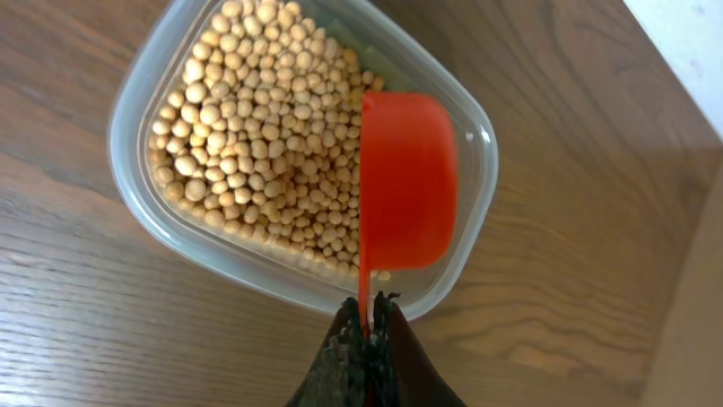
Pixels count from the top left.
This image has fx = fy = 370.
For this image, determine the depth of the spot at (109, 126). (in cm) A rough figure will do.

17 centimeters.

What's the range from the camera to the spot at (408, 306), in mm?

178 millimeters.

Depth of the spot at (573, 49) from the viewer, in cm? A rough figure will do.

33 centimeters.

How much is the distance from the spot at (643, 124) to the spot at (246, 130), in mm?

444 millimeters.

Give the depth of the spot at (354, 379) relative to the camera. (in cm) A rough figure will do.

6 centimeters.

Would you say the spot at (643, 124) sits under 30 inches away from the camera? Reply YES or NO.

YES.

